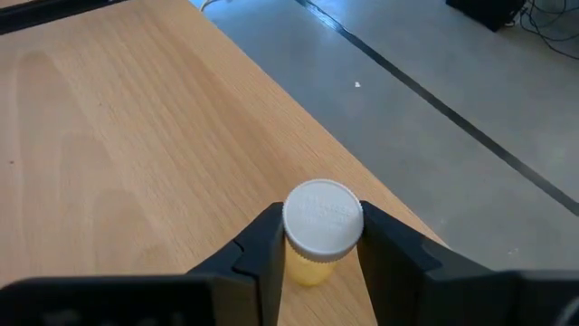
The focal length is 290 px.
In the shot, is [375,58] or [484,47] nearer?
[375,58]

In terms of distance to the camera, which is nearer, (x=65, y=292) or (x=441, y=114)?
(x=65, y=292)

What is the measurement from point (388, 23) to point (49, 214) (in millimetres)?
2284

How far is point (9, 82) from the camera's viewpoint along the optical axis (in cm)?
19.0

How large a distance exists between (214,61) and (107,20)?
0.098 metres

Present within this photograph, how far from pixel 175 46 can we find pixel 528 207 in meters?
1.662

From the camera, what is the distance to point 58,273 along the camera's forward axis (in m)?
0.132

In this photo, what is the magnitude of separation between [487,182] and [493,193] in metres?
0.060

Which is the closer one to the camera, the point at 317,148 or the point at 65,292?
the point at 65,292

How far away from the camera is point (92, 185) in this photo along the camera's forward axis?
6.21 inches

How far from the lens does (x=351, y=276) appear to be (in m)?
0.145

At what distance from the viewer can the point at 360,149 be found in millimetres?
1445

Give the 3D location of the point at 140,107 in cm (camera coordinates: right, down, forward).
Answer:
(-10.1, -3.7, 19.1)

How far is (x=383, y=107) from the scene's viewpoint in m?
1.615

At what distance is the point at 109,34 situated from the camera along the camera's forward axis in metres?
0.225

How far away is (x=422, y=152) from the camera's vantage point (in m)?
1.474

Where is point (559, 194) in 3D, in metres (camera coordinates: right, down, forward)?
(1.287, 0.151, 1.410)
